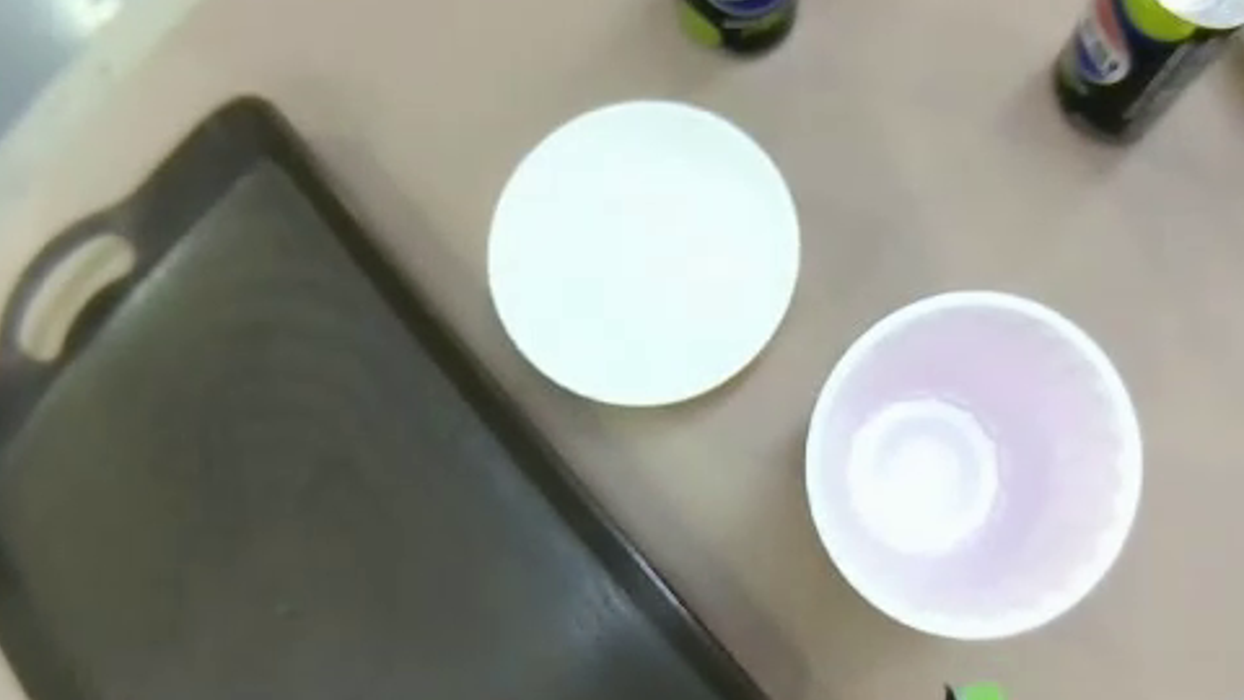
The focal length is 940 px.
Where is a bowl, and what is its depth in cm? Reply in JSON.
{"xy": [970, 436], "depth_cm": 33.4}
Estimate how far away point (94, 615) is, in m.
0.395
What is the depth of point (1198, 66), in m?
0.275
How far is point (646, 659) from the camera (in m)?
0.357
